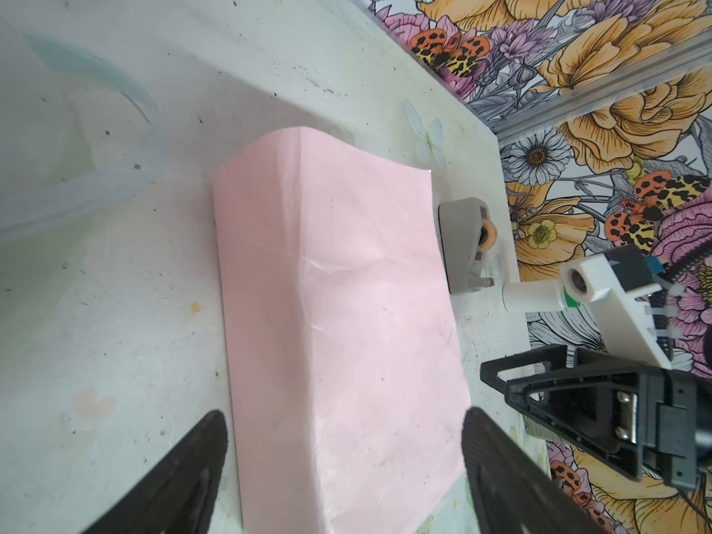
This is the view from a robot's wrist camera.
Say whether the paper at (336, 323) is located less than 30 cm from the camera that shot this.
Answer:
yes
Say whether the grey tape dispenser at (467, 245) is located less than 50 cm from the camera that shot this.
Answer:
yes
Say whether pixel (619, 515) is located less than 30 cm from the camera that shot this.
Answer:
no
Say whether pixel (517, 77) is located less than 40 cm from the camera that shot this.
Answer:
no
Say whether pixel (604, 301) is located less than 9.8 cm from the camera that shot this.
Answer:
no
